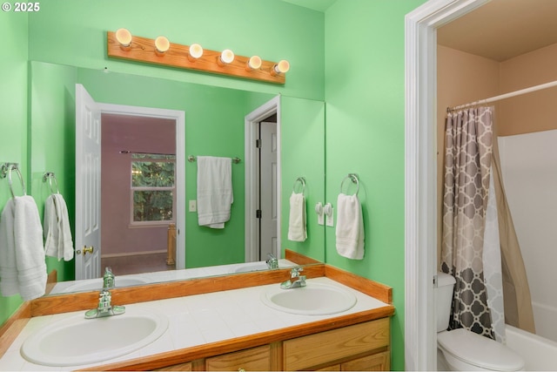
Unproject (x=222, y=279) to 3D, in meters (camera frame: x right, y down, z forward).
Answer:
(-0.30, 0.50, 1.68)

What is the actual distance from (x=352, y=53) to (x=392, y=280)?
1237 millimetres

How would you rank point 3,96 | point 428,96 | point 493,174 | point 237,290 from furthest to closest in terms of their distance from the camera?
point 493,174
point 237,290
point 428,96
point 3,96

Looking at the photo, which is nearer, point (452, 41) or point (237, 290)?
point (237, 290)

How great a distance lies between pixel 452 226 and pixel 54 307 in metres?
2.35

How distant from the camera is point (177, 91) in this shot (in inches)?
64.9

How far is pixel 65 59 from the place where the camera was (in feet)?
4.64

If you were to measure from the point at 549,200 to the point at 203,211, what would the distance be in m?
2.62

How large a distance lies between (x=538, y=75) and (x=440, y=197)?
4.32ft

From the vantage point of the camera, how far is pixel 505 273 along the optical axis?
7.10ft

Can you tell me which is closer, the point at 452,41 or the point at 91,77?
the point at 91,77

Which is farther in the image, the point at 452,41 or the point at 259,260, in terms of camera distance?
the point at 452,41

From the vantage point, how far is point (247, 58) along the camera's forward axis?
1.78 m

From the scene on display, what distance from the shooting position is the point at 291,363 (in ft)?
4.14

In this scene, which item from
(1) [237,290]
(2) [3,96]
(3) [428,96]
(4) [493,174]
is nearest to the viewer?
(2) [3,96]

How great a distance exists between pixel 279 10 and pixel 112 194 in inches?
55.6

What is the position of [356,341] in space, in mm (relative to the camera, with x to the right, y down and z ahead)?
(351, 698, 1400)

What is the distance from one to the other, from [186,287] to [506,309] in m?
2.25

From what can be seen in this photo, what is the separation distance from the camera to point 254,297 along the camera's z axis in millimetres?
1593

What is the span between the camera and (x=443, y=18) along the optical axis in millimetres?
1302

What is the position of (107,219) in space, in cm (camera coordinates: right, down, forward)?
(-84, 16, 153)

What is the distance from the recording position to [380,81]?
5.14 ft

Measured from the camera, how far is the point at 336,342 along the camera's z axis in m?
1.35
